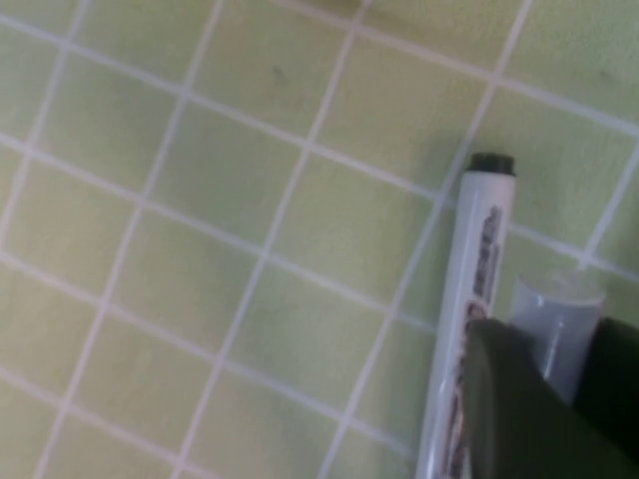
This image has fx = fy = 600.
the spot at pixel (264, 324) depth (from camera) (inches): 8
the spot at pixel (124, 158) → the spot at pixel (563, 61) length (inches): 6
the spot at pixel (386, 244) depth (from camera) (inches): 8
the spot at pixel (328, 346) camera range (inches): 8
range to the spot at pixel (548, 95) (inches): 8
